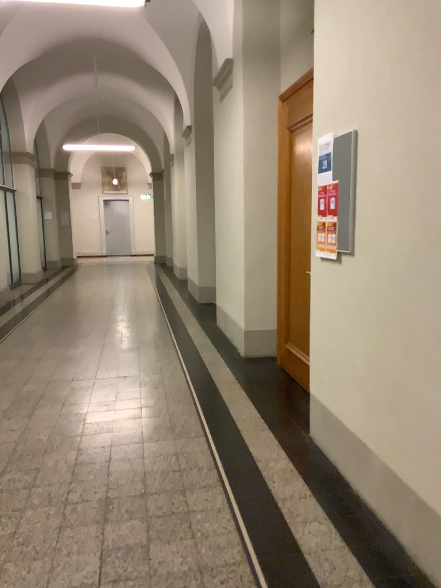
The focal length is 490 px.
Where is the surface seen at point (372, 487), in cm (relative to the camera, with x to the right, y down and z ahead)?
(73, 96, 233)

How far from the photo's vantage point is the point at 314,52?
278 cm

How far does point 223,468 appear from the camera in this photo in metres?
2.77

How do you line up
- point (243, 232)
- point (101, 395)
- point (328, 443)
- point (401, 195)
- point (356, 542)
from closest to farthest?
point (401, 195)
point (356, 542)
point (328, 443)
point (101, 395)
point (243, 232)

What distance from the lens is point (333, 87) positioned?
2.57 metres

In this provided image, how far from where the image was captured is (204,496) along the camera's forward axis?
2.49 metres

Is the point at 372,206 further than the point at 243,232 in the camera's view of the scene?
No

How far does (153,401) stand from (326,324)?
1.60 m

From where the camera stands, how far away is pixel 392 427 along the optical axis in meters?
2.14

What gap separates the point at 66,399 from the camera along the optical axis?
384 cm

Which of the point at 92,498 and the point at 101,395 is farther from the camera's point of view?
the point at 101,395

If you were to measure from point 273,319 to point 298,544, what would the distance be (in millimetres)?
2885

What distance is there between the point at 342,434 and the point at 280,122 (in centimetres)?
281

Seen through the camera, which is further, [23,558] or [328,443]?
[328,443]

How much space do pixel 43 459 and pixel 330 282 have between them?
200cm

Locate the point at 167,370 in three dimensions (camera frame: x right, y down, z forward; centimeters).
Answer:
(-49, 77, 455)

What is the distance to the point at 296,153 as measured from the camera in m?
3.98

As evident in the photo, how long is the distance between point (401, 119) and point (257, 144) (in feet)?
9.64

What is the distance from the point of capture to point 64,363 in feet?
15.7

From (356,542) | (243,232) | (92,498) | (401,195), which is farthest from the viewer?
(243,232)

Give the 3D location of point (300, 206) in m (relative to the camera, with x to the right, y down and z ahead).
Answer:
(0.67, -0.66, 3.99)

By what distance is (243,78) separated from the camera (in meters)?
4.74

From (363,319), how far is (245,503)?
108 cm
